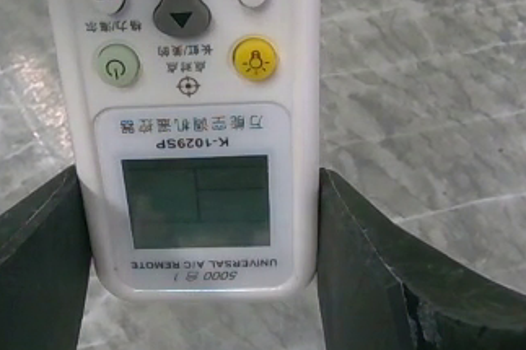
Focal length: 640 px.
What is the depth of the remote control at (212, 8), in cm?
11.3
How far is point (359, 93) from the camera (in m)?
0.321
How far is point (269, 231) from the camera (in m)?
0.129
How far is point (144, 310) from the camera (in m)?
0.316
